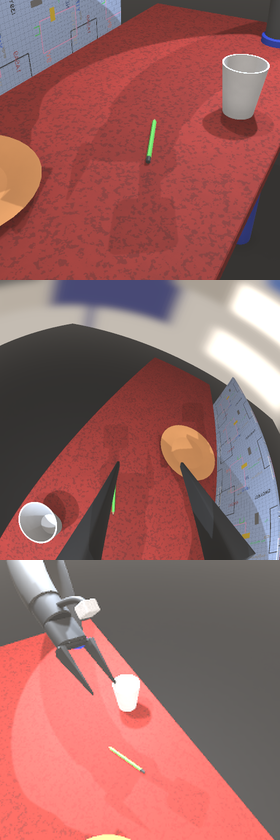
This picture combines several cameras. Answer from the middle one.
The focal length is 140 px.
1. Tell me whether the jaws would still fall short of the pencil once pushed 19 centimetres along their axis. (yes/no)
No.
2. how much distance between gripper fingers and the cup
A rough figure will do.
35 centimetres.
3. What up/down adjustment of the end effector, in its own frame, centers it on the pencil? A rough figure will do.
Down by 23 centimetres.
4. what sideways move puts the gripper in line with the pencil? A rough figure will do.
Left by 8 centimetres.
